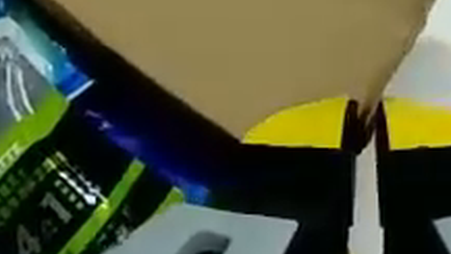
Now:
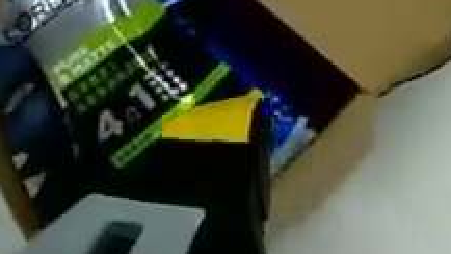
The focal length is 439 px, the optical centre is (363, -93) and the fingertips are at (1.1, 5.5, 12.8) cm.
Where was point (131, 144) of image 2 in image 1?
out of view
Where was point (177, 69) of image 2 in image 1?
[88, 172]
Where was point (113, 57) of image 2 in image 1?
[21, 163]
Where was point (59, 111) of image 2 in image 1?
out of view
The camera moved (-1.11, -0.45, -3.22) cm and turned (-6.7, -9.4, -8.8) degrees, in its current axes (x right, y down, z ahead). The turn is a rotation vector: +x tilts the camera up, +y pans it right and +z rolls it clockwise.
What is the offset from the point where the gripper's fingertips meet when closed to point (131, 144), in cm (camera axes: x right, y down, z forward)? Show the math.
In image 1: out of view, so can't triangulate
Estimated depth ≈ 15.0 cm
Right of the camera ≈ -10.0 cm
Down from the camera ≈ 10.2 cm
From the fingertips = (right, down, depth) - fingertips = (-10.0, 10.2, 15.0) - (1.1, 5.5, 12.8) = (-11.1, 4.7, 2.2) cm
If I closed now, would that point be between the fingertips? no
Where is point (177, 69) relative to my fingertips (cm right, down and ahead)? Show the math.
In image 1: (88, 172)
Lens distortion: too large to triangulate
Estimated depth ≈ 18.2 cm
Right of the camera ≈ -8.7 cm
Down from the camera ≈ 7.6 cm
From the fingertips = (right, down, depth) - fingertips = (-8.7, 7.6, 18.2) - (1.1, 5.5, 12.8) = (-9.8, 2.1, 5.4) cm
If I closed now, would that point be between the fingertips? no
